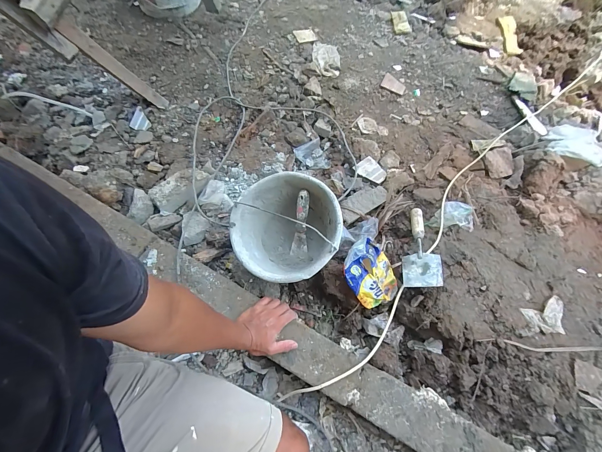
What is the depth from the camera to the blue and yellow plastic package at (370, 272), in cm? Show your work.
Opposite edges: (358, 240), (385, 302)
Actual size parallel to the image plane: about 17.9 cm
Apparent size = sqrt((385 - 358)^2 + (302 - 240)^2) = 68 px
Focal length: about 270 px
Distance from the camera = focal length * actual size / apparent size = 270 * 17.9 / 68 = 71.1 cm
